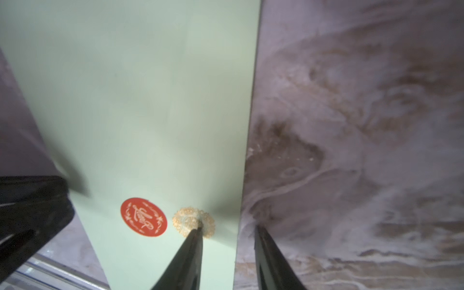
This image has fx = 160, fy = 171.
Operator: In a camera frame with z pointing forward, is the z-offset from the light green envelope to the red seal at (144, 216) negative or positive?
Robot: positive
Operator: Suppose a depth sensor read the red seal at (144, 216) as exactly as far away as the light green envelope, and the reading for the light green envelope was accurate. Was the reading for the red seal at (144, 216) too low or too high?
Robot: too low
